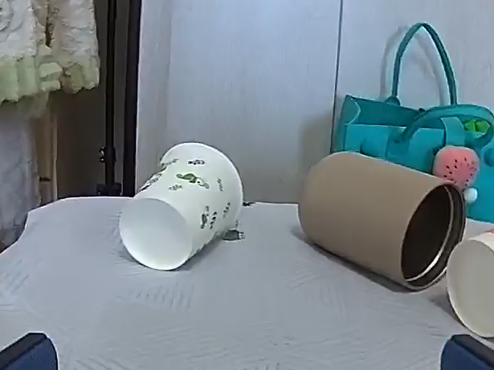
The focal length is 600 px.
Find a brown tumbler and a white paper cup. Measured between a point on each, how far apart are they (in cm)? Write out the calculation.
Brown tumbler: pixel (393, 220), depth ≈ 35.4 cm
White paper cup: pixel (188, 205), depth ≈ 36.8 cm
Gap in the image plane ≈ 12.5 cm
Depth gap = 36.8 − 35.4 = 1.4 cm
Straight-line distance = √(gap in the image plane² + depth gap²) = √(12.5² + 1.4²) = 12.6 cm
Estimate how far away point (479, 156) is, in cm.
83.9
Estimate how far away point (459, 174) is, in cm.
83.0
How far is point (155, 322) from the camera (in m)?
0.311
